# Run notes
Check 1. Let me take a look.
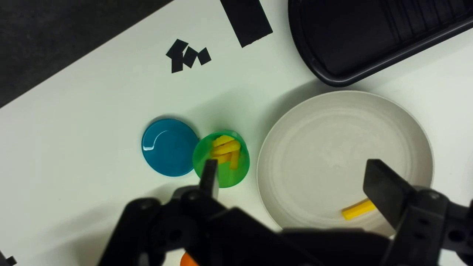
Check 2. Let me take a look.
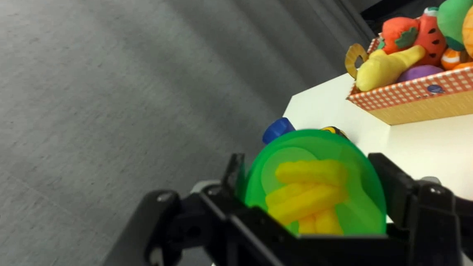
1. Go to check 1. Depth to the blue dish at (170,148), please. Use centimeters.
44.5cm
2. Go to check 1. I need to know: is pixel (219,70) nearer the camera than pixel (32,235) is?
yes
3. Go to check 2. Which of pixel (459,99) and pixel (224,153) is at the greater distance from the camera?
pixel (224,153)
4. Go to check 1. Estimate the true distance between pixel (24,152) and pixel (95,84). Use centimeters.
19.2cm
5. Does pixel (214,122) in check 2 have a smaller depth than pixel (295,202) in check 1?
no
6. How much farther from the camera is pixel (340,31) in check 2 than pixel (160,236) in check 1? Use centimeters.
167.3cm
